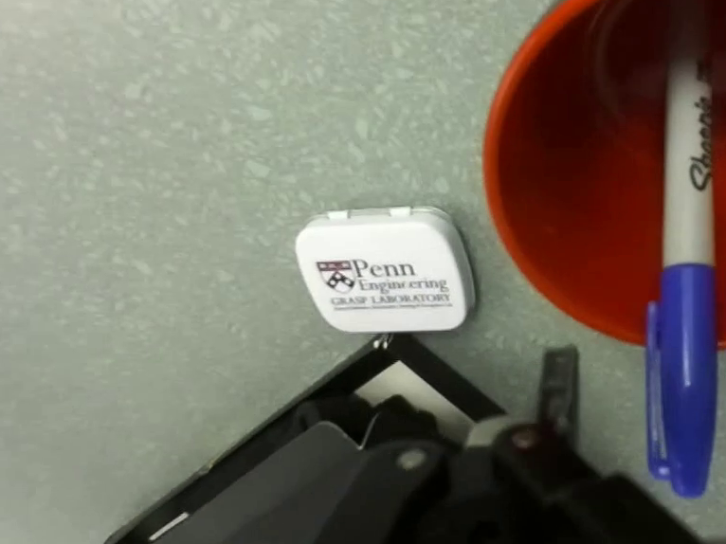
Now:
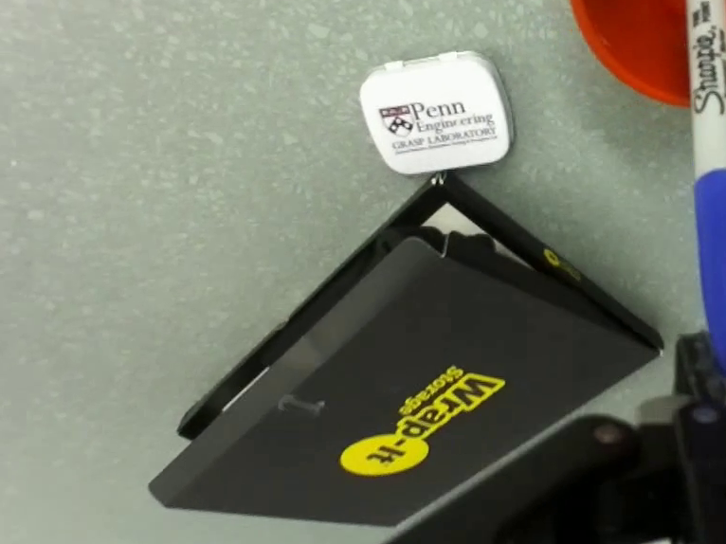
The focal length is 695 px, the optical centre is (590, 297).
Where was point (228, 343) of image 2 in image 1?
[157, 473]
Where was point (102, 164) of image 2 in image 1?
[23, 280]
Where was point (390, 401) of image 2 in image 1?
out of view
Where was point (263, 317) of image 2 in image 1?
[195, 451]
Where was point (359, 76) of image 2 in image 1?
[301, 220]
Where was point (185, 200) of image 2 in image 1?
[111, 325]
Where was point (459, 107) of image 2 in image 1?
[408, 269]
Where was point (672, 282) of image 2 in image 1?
hidden
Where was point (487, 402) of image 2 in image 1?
out of view
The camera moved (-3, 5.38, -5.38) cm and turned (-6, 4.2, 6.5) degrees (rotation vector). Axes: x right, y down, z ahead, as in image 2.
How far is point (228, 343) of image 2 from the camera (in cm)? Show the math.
Match in image 1: (157, 473)
Lens distortion: small
Without the rotation = (157, 473) rotated by (6, -4.2, -6.5) degrees = (115, 455)
Parallax in x = 115 - 228 = -113 px
Pixels from centre = 115 - 590 = -475 px
Depth = (focal length × move right - pixels from centre × move ahead) / parallax = (695 × (-3) - (-475) × (-5.38)) / (-113) = (-2085 - 2555.5) / (-113) = -4640.5 / (-113) = 41.1 cm
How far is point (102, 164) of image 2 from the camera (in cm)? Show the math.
Match in image 1: (23, 280)
Lens distortion: small
Without the rotation = (23, 280) rotated by (6, -4.2, -6.5) degrees = (-72, 275)
Parallax in x = -72 - 102 = -174 px
Pixels from centre = -72 - 590 = -662 px
Depth = (focal length × move right - pixels from centre × move ahead) / parallax = (695 × (-3) - (-662) × (-5.38)) / (-174) = (-2085 - 3561.56) / (-174) = -5646.56 / (-174) = 32.5 cm
